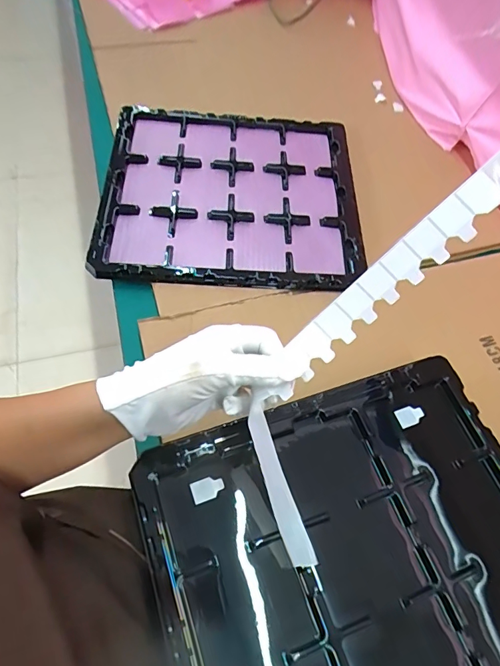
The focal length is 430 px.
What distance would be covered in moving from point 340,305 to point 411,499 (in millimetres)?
227

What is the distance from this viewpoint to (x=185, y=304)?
574mm

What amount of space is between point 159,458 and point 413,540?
0.785ft

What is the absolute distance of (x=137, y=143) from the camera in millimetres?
695

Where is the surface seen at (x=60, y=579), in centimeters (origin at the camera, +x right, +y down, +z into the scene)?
(-14.0, 18.1, 31.8)

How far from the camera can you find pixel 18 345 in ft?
4.695

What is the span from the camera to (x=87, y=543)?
1.385 feet

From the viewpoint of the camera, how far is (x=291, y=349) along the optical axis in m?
0.317

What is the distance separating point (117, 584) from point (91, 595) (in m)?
0.049

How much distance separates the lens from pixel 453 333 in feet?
2.430

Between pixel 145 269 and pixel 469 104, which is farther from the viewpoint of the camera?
pixel 469 104

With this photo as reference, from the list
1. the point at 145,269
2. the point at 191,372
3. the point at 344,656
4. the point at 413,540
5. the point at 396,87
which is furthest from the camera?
the point at 396,87

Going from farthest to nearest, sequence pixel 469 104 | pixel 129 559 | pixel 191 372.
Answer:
1. pixel 469 104
2. pixel 129 559
3. pixel 191 372

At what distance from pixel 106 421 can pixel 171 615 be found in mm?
162

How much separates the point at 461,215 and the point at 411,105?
24.54 inches

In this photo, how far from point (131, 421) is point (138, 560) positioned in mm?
233

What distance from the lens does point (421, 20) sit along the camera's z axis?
711 mm

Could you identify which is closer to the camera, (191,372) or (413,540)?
(191,372)

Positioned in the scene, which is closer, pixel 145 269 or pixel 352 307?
pixel 352 307

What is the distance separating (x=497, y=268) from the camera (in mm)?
683

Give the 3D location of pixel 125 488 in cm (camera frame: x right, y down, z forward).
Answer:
(-17.9, 22.3, 62.0)

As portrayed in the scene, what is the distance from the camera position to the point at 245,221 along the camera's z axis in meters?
0.641

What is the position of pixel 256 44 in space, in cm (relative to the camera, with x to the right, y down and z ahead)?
(1.3, -59.1, 88.7)
